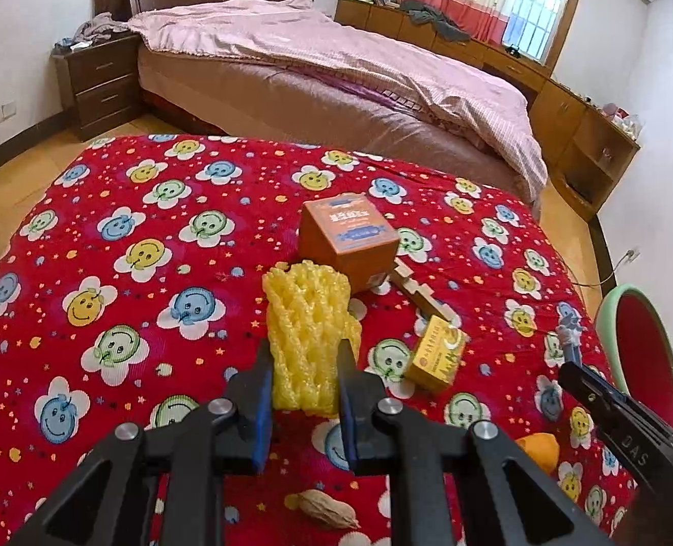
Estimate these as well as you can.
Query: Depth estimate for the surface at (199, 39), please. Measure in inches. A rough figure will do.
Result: It's roughly 39 inches from the lens.
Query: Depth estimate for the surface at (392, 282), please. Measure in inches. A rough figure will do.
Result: It's roughly 9 inches from the lens.
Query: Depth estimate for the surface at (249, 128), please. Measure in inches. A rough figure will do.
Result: It's roughly 41 inches from the lens.
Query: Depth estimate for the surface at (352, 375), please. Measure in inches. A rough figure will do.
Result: It's roughly 4 inches from the lens.
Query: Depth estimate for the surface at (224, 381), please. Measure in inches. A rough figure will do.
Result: It's roughly 6 inches from the lens.
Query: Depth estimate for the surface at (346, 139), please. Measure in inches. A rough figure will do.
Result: It's roughly 35 inches from the lens.
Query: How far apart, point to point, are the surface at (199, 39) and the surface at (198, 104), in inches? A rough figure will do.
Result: About 13 inches, straight-line.
